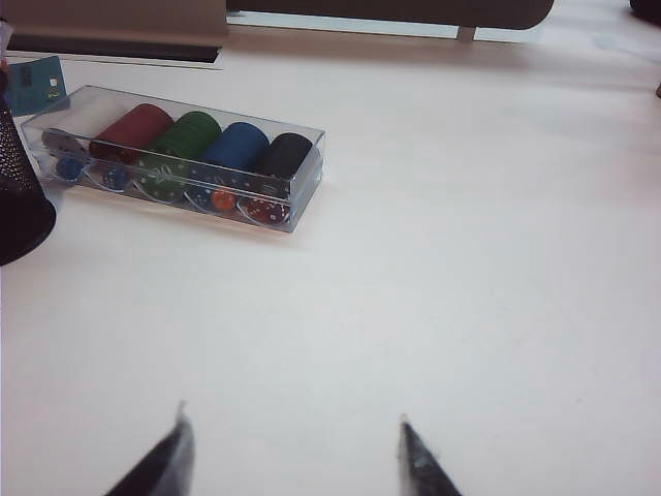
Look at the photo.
Which is closer to the camera if you compare the point at <566, 416> and the point at <492, 182>?
A) the point at <492, 182>
B) the point at <566, 416>
Answer:
B)
Please tell me whether the point at <147, 221> or the point at <576, 472> is farther from the camera.
A) the point at <147, 221>
B) the point at <576, 472>
Answer:
A)
If you measured from the camera, would the point at <572, 358> or the point at <226, 114> be closer?
A) the point at <226, 114>
B) the point at <572, 358>
Answer:
B)
Is the point at <143, 409> more than 100 millimetres from where the picture was taken?
A) Yes
B) No
Answer:
A)
